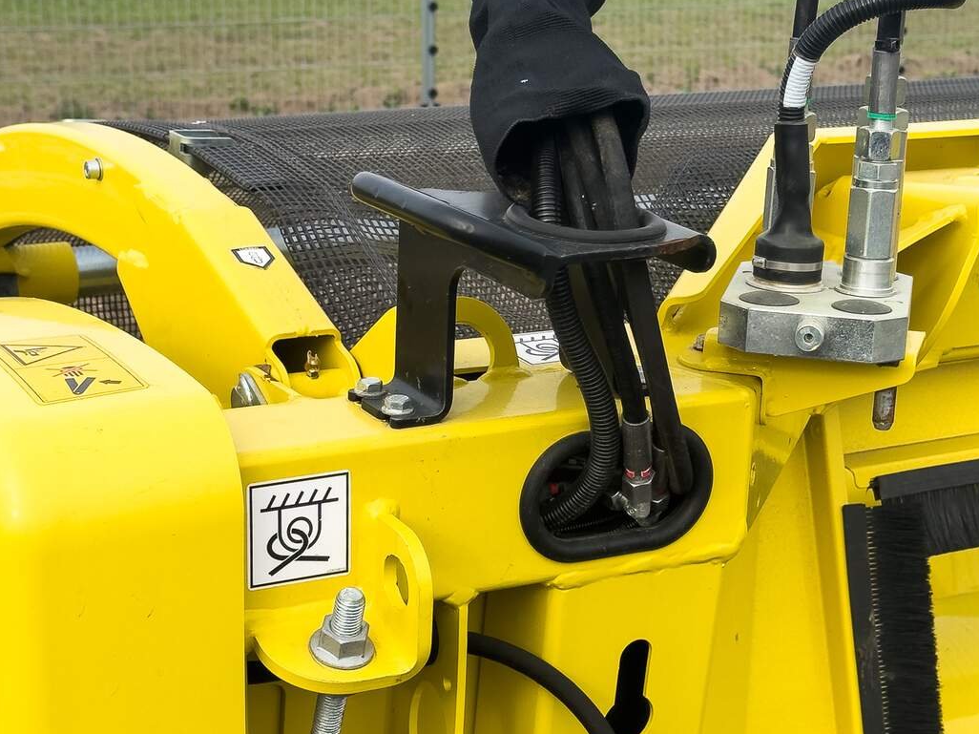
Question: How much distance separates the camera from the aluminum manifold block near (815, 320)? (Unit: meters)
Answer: 1.91

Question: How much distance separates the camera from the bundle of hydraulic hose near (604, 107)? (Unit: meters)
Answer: 1.82

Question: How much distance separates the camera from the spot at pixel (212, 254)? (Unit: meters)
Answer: 2.10

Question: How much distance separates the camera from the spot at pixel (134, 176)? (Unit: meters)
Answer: 2.21

